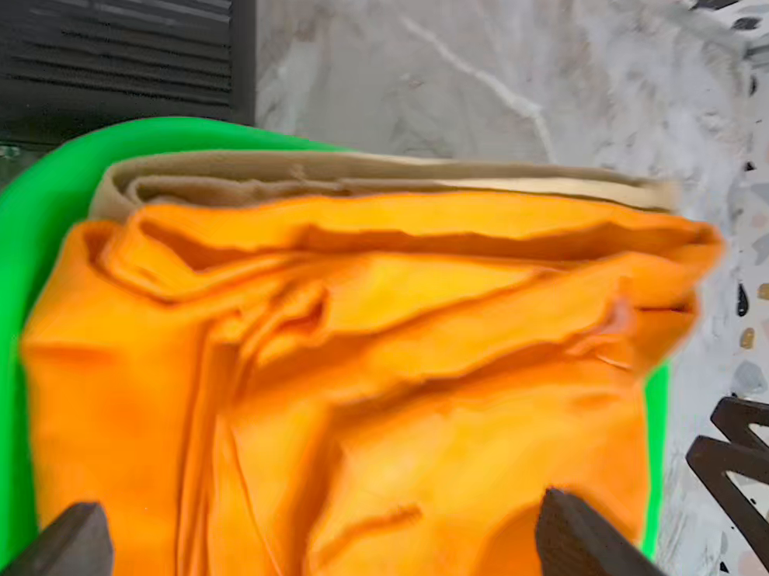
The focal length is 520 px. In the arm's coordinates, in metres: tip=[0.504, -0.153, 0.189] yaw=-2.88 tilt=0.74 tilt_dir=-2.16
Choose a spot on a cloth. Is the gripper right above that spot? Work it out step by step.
Cloth: pixel (326, 382)
Spot straight below the gripper: (198, 405)
Offset right in the picture: about 0.036 m
Offset up in the picture: about 0.003 m
Picture right, in the arm's axes = (cos(yaw), sin(yaw)) = (cos(-2.88), sin(-2.88)) = (-0.966, -0.259)
Picture up, in the arm's axes = (-sin(yaw), cos(yaw)) = (0.259, -0.966)
Move = offset right * picture right + offset up * picture up = 0.036 * (-0.966, -0.259) + 0.003 * (0.259, -0.966) = (-0.034, -0.012) m
Goal = tip + move = (0.504, -0.153) + (-0.034, -0.012) = (0.470, -0.165) m
Length of the move = sqrt((-0.034)^2 + (-0.012)^2) = 0.036 m
Lined up (within 0.02 m)? 0.036 >= 0.02, so no
